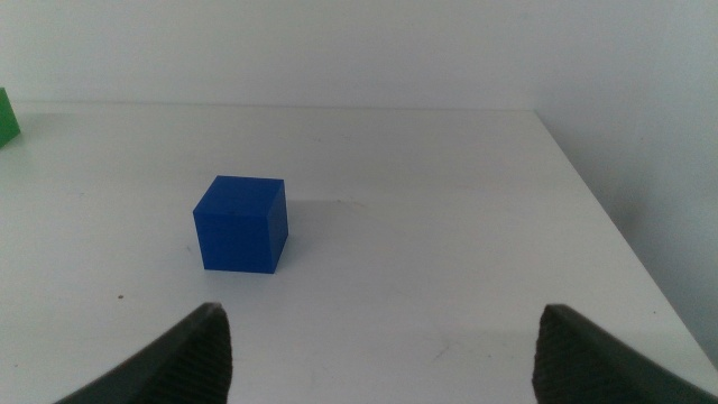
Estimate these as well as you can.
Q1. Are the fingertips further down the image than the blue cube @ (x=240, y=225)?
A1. yes

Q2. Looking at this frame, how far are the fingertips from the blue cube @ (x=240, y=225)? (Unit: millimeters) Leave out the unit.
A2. 234

